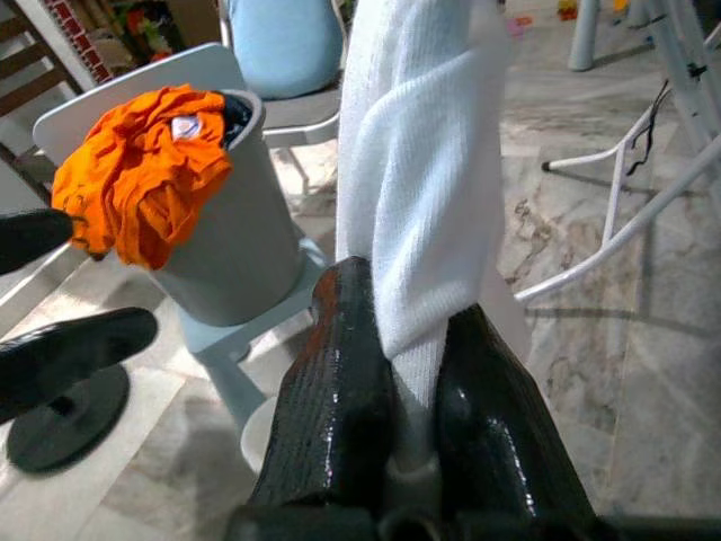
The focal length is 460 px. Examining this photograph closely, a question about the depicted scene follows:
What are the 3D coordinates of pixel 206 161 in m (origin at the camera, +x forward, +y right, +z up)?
(0.560, -0.187, 0.128)

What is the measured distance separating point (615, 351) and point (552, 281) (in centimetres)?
17.4

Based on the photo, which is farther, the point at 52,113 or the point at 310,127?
the point at 310,127

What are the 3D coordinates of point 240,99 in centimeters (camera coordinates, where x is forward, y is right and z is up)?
(71.9, -18.8, 26.2)

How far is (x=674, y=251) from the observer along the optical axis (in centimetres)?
100.1

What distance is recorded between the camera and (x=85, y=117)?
791 mm

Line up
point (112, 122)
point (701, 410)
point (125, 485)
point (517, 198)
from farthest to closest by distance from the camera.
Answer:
point (517, 198) > point (125, 485) > point (701, 410) > point (112, 122)

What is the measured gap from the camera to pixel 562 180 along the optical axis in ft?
4.097

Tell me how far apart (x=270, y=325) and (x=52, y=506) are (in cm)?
62.9

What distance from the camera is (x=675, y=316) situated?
0.896 m

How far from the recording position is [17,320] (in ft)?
4.650

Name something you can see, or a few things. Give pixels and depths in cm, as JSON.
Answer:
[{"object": "white cloth", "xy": [424, 192], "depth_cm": 6.2}]

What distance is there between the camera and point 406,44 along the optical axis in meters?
0.064

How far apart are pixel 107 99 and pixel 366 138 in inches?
35.19

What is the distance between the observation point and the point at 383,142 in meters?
0.066

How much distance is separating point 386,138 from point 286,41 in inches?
44.74

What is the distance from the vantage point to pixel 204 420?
1.000 m

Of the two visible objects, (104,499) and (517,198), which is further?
(517,198)
